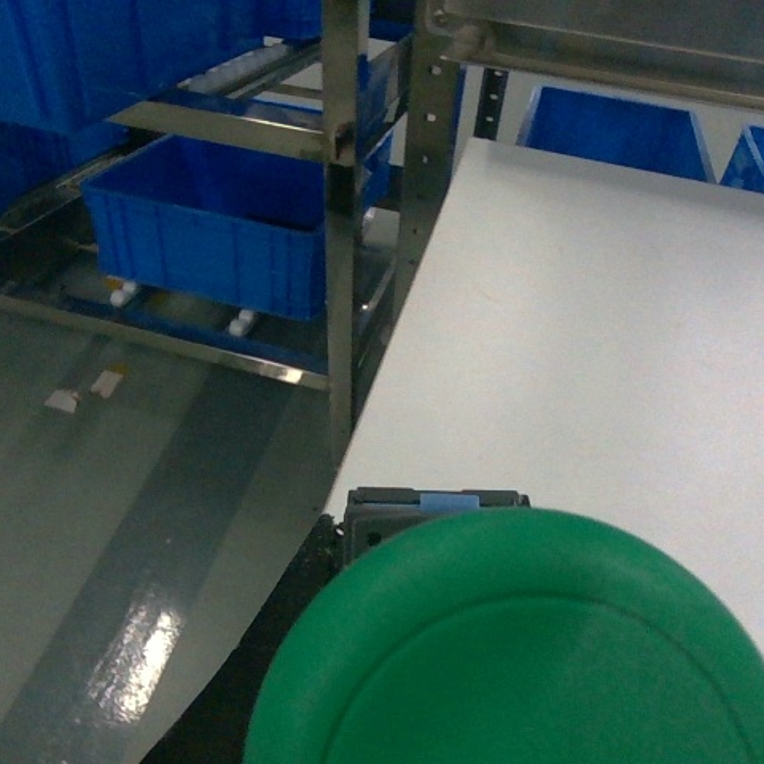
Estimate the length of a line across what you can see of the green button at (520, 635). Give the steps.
Real size ≈ 5.3 cm
Opposite edges: (287, 635), (748, 635)
Apparent size = 748 − 287 = 461 px
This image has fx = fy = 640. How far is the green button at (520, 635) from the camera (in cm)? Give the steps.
Depth = focal length × real size ÷ apparent size = 640 × 5.3 ÷ 461 = 7.4 cm
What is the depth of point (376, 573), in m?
0.08
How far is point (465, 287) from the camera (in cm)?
45.1
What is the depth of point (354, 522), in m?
0.10
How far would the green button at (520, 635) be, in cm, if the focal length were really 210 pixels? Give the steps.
Depth = focal length × real size ÷ apparent size = 210 × 5.3 ÷ 461 = 2.4 cm
